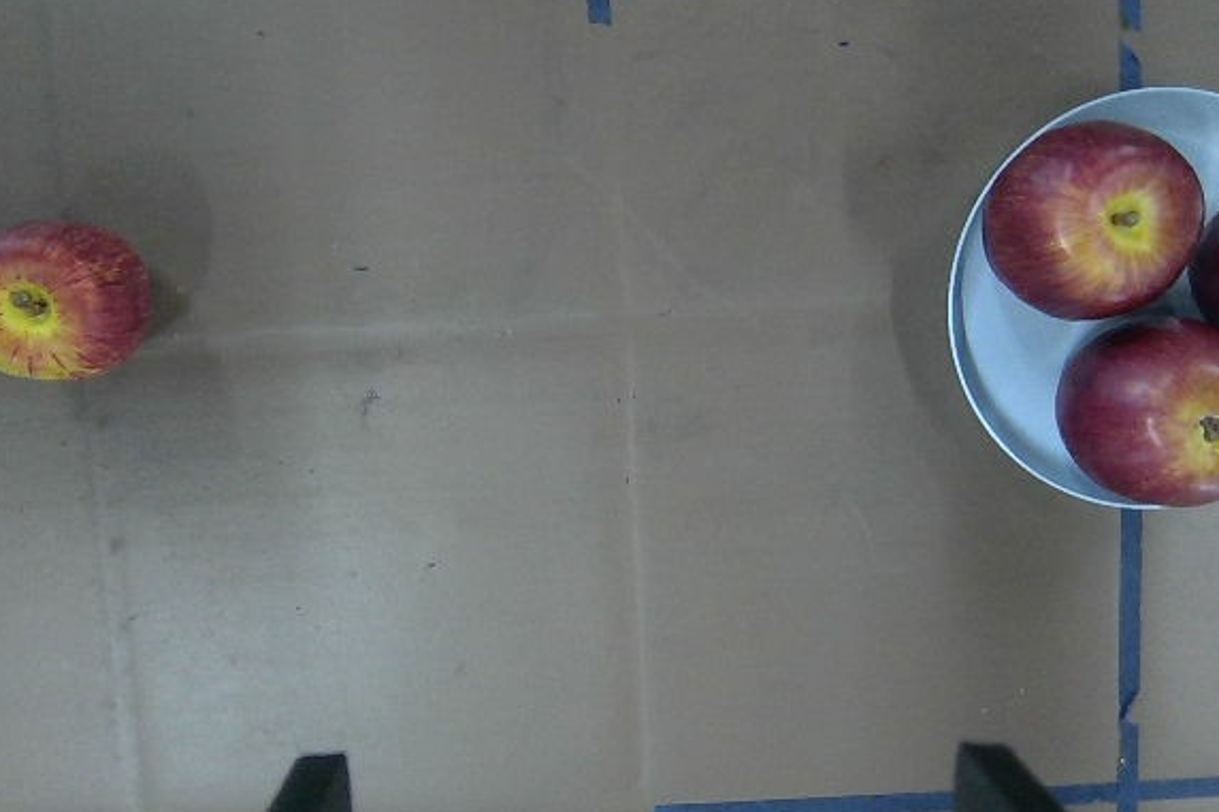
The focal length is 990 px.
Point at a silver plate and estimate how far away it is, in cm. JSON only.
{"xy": [1011, 350], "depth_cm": 44.4}
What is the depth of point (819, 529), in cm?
46.2
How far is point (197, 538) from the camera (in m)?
0.465
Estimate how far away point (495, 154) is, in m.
0.443
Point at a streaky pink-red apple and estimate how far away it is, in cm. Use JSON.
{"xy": [1092, 224], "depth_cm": 37.5}
